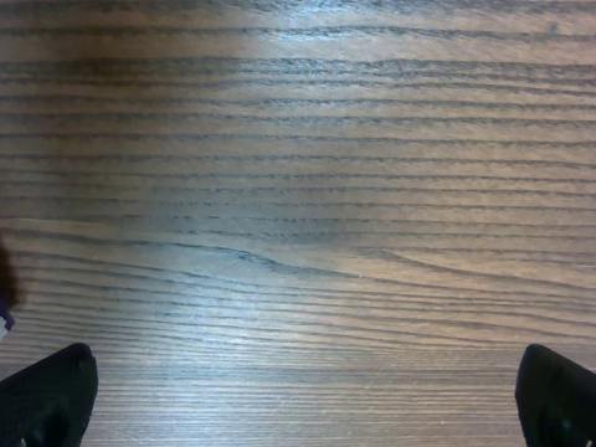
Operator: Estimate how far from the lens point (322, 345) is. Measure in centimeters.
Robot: 20.4 cm
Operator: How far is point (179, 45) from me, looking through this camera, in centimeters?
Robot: 13.4 cm
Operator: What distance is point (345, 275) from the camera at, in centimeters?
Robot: 18.7 cm
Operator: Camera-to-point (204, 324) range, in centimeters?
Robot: 18.6 cm
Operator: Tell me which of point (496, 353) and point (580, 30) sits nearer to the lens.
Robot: Point (580, 30)
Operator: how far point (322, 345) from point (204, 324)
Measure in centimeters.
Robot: 6.0 cm
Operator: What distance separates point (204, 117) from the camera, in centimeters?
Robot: 14.5 cm
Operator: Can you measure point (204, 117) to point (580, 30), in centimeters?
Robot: 14.6 cm
